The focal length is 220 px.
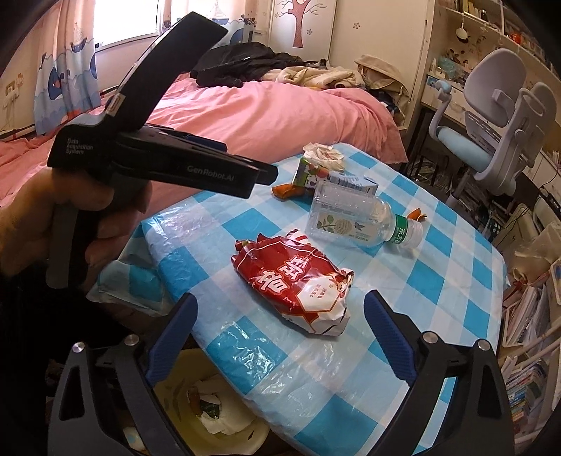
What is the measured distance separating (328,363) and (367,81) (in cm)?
122.1

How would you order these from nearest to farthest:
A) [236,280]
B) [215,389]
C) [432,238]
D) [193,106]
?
[236,280] → [432,238] → [215,389] → [193,106]

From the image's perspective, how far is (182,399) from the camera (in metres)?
0.36

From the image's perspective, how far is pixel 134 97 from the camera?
0.238 ft

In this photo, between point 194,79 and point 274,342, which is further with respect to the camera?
point 194,79

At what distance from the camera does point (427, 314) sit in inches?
8.23

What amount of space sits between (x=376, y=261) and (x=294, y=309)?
0.14m

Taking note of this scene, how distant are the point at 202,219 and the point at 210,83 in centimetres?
92.2

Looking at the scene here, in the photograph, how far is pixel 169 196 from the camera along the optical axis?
0.29m

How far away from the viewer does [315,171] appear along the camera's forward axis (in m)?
0.30

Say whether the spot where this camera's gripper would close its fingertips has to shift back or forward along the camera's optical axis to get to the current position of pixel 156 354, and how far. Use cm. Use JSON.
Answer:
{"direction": "back", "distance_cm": 6.5}

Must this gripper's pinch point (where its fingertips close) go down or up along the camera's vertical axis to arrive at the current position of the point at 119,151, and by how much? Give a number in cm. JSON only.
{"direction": "up", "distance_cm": 7.7}

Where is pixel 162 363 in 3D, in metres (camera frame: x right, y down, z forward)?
(-0.048, 0.052, 0.067)

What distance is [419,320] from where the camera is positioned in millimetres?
204

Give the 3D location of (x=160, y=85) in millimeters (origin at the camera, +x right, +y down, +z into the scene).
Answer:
(-62, -78, 78)

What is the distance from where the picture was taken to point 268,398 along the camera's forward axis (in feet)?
0.47

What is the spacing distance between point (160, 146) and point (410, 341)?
0.463ft

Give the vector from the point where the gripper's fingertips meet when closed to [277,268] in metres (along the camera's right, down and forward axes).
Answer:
(-0.005, -0.003, 0.091)

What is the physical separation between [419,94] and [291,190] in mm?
1157

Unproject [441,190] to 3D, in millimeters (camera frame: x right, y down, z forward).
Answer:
(1139, -321, 1196)

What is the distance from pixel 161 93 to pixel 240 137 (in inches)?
12.11

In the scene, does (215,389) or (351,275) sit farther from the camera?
(215,389)

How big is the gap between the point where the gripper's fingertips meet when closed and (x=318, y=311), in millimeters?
61

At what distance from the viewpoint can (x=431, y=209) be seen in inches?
14.31

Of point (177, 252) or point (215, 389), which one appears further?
point (215, 389)

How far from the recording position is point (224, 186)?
0.375 feet

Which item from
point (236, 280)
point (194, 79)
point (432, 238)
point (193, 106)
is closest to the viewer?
point (236, 280)
